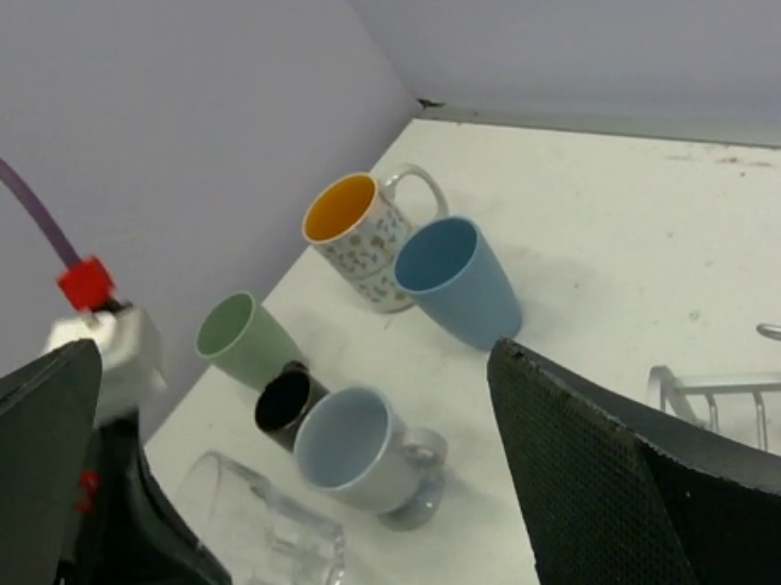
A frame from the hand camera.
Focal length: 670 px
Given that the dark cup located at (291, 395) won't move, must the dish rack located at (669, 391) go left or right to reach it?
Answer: left
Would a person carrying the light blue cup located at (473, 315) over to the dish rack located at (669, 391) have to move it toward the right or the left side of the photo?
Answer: right
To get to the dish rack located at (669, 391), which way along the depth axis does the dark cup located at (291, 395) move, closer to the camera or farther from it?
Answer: closer
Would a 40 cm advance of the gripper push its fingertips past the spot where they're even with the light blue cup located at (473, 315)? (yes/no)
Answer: yes
